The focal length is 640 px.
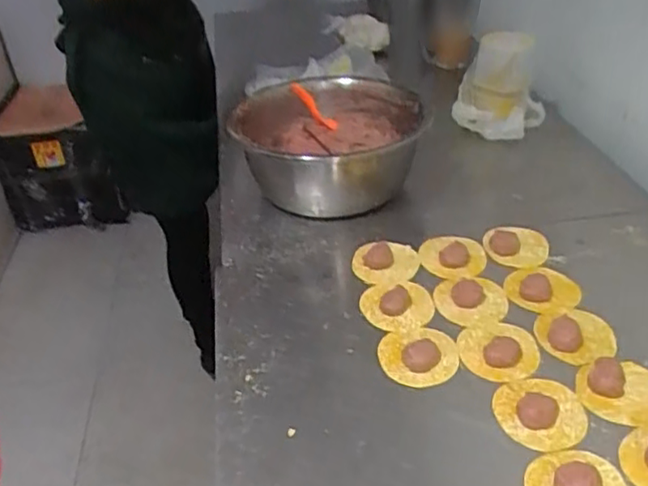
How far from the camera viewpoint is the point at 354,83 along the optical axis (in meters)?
1.056

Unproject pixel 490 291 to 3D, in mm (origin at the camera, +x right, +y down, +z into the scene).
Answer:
(193, 56, 748)

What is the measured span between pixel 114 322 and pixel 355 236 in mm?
1244

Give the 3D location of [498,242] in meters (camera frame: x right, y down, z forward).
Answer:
(0.216, -0.001, 0.796)

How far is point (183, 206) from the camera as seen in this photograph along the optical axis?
1.501 meters

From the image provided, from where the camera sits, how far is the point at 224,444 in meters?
0.614

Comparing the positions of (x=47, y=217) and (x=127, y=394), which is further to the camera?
(x=47, y=217)

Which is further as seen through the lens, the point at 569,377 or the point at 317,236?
the point at 317,236

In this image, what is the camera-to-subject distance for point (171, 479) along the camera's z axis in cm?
153.3

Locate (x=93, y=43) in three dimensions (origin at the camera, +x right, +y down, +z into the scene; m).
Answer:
(-0.470, -0.407, 1.315)

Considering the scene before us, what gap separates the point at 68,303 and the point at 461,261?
1.514 metres

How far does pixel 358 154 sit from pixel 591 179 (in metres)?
0.314

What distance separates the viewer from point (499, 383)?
640mm

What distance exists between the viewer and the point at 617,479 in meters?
0.546

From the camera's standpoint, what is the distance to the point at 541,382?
2.074 feet

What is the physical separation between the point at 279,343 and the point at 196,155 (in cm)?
84.2

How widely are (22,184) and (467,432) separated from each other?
201.4 cm

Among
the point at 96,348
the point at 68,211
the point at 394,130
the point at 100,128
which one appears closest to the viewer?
the point at 394,130

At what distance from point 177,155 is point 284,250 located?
66.3 cm

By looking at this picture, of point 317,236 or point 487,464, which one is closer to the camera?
point 487,464

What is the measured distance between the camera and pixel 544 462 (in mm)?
557

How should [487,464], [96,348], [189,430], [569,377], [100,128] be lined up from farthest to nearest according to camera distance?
1. [96,348]
2. [189,430]
3. [100,128]
4. [569,377]
5. [487,464]

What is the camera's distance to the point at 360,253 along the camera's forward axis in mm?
805
